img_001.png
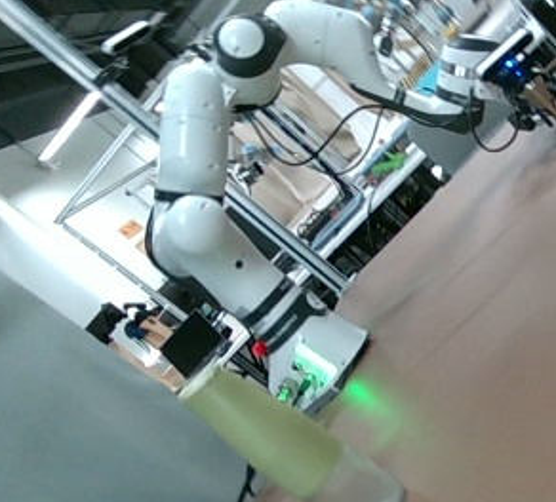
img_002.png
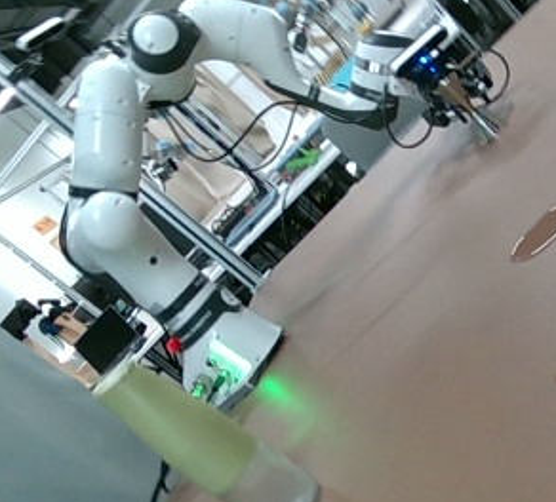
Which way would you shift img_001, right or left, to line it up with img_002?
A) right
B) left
B
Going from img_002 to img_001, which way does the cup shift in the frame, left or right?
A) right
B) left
A
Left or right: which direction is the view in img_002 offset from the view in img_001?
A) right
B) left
A
